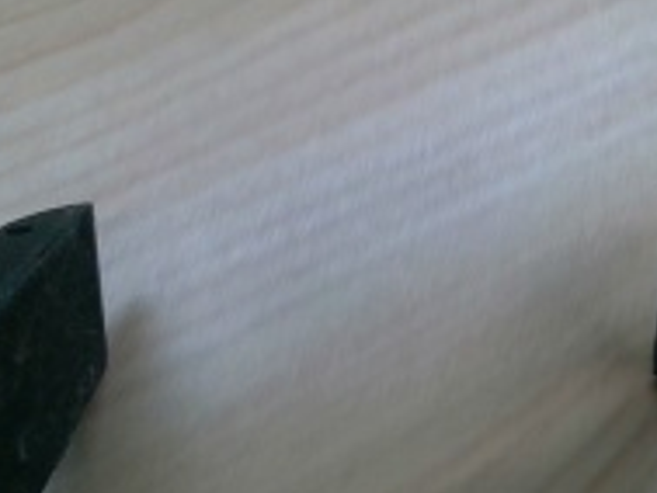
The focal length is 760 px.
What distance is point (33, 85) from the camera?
0.123 meters

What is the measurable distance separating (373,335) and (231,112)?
4.3 cm

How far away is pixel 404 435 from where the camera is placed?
104mm

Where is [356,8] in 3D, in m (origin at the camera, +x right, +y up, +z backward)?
(0.005, 0.042, -0.131)

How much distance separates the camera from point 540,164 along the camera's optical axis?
0.395 feet

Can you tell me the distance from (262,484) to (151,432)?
0.017 m

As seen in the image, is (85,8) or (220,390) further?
(85,8)

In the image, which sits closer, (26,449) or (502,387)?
(26,449)

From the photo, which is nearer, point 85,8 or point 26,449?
point 26,449

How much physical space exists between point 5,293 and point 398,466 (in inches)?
2.25

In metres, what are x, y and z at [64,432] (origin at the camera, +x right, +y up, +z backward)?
(-0.028, -0.020, -0.080)

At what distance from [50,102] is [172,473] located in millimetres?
63

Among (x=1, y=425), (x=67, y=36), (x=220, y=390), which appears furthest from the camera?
(x=67, y=36)

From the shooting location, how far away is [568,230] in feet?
0.382

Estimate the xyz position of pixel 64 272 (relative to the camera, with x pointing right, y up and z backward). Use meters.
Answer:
(-0.029, -0.003, -0.081)

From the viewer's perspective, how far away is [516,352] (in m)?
0.109

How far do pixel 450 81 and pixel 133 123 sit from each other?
2.08 inches

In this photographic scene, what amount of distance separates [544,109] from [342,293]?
4.6 cm

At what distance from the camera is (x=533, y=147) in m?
0.122

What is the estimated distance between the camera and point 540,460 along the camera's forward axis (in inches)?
4.07

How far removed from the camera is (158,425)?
0.341ft

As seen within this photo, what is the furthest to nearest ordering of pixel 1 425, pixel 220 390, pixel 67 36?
1. pixel 67 36
2. pixel 220 390
3. pixel 1 425

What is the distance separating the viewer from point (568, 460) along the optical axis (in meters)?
0.104
